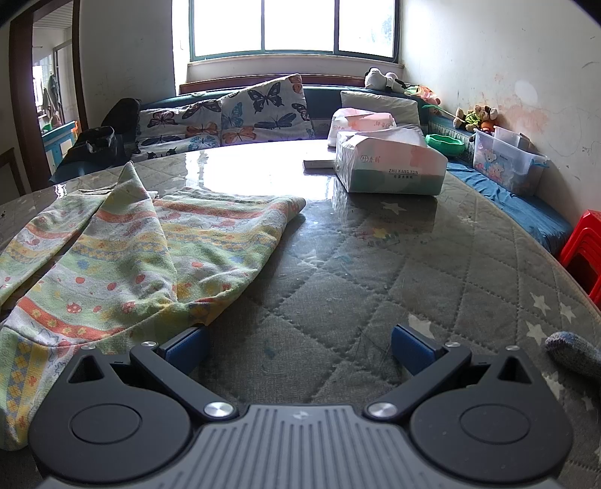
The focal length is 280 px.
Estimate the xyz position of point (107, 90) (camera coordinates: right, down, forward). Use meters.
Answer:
(-1.454, -1.277, 1.419)

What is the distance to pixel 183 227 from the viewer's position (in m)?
0.248

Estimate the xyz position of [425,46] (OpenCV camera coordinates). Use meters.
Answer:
(1.153, -1.972, 1.810)

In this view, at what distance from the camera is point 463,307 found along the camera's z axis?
17.3 centimetres

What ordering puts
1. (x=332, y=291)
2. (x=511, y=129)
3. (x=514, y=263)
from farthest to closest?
(x=511, y=129) → (x=514, y=263) → (x=332, y=291)

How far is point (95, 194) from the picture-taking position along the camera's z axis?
0.308m

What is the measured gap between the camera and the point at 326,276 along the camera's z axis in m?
0.201

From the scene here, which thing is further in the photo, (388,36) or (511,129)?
(388,36)

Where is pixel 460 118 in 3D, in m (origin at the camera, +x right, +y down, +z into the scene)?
(1.157, -1.022, 1.586)

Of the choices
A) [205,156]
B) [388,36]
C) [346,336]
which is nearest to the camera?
[346,336]

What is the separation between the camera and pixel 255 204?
0.277 m

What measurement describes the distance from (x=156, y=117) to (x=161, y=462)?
1.988 m

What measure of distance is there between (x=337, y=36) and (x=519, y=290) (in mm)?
2960

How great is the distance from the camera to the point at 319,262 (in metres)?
0.213

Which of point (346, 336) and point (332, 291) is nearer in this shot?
point (346, 336)

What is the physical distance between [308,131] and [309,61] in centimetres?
110.0

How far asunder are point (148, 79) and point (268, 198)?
6.692ft

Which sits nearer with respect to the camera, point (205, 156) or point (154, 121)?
point (205, 156)

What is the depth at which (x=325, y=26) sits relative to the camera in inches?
80.15

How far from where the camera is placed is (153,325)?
5.40 inches

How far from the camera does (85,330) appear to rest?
0.134m

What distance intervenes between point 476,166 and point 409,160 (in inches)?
59.38

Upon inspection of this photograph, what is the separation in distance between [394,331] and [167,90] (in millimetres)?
2187
